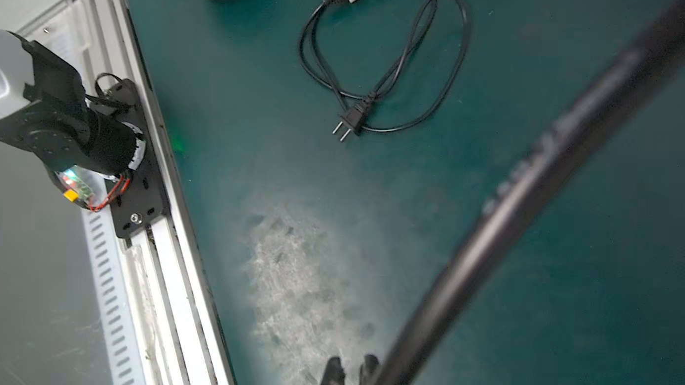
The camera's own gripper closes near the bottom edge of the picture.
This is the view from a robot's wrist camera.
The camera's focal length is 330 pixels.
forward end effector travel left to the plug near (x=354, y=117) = 11 inches
